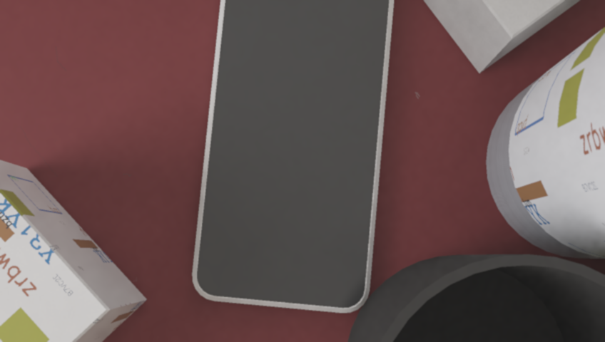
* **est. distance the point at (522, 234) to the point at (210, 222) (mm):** 124
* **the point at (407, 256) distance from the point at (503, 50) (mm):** 90
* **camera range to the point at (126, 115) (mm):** 354
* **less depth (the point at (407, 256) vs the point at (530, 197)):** point at (530, 197)
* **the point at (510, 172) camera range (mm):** 312
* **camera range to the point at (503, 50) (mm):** 322
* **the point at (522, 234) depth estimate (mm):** 344
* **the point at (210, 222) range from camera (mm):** 341
